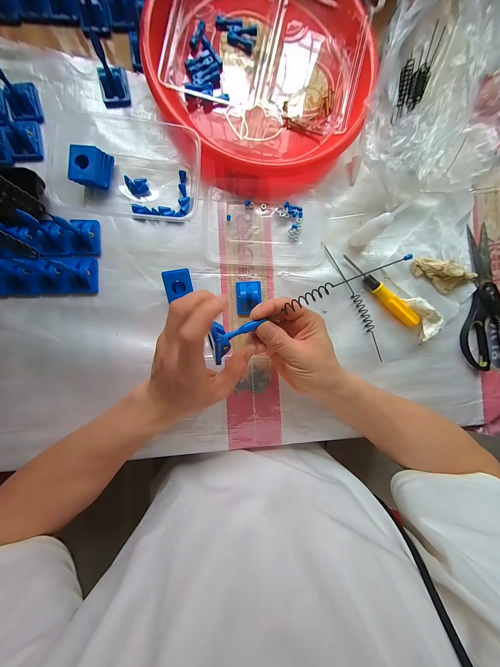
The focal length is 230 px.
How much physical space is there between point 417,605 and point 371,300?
12.01 inches

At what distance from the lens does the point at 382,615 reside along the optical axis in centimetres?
15.3

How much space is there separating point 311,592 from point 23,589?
0.232 m

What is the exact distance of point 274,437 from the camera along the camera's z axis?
1.051 ft

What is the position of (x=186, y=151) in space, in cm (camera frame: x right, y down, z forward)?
(-8.2, -23.5, 29.6)

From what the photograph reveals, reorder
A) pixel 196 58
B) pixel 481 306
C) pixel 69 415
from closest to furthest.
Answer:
pixel 69 415
pixel 196 58
pixel 481 306

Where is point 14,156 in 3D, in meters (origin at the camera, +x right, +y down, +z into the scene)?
(-0.299, -0.225, 0.292)

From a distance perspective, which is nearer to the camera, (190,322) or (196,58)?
(190,322)

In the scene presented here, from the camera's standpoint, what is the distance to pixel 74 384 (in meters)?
0.288

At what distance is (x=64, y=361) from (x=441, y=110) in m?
0.624

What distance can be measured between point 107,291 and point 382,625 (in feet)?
1.307

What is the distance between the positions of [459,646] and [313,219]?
1.342ft

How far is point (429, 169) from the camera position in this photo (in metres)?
0.316

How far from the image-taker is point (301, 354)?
23.1 centimetres

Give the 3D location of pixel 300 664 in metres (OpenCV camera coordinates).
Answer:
(0.029, 0.192, 0.133)

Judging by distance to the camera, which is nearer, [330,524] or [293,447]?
[330,524]

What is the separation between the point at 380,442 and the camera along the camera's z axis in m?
0.302

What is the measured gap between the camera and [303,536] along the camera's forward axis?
0.196 metres

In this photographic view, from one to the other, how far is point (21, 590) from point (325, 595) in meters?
0.242

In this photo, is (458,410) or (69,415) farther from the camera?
(458,410)

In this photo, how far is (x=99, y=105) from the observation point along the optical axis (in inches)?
12.30

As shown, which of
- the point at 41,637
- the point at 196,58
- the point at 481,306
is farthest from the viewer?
the point at 481,306

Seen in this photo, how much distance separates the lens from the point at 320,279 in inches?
13.05
